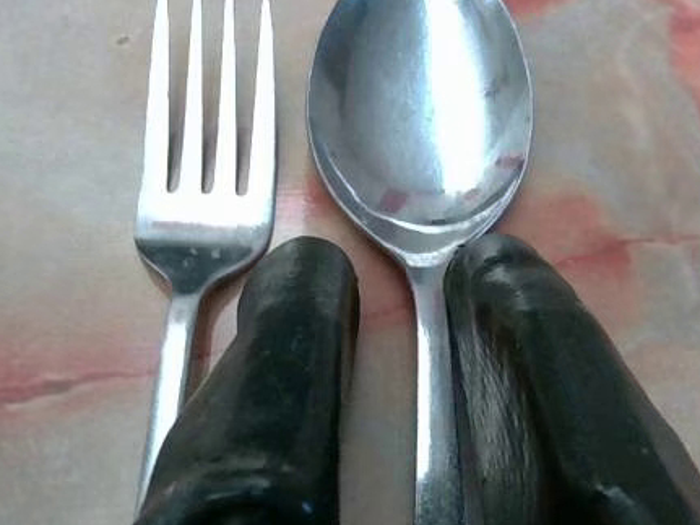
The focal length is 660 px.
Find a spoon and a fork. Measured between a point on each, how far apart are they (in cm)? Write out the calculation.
Spoon: pixel (418, 83), depth ≈ 12.7 cm
Fork: pixel (197, 236), depth ≈ 10.9 cm
Gap across the image ≈ 4.9 cm
Depth gap = 12.7 − 10.9 = 1.8 cm
Straight-line distance = √(gap across the image² + depth gap²) = √(4.9² + 1.8²) = 5.2 cm
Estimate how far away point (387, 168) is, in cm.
12.3
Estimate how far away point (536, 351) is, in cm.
7.0
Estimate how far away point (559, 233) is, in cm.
12.2
